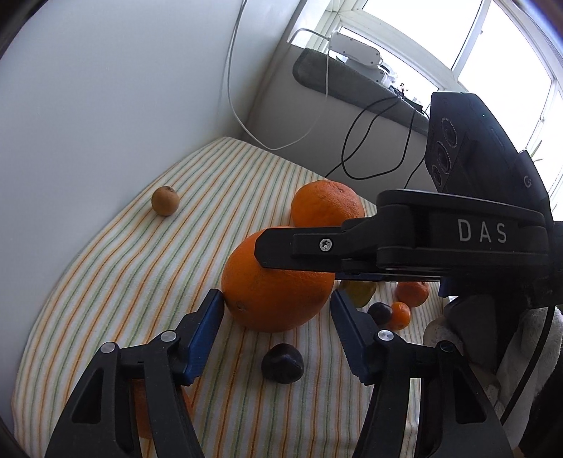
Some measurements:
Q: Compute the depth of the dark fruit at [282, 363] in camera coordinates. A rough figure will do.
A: 4in or so.
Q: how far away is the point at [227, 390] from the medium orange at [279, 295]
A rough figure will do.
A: Around 3in, point to point.
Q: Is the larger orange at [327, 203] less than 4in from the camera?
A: no
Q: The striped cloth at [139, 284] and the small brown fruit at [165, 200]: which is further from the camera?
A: It's the small brown fruit.
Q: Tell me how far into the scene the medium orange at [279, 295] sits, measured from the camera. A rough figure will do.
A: It's about 4in away.
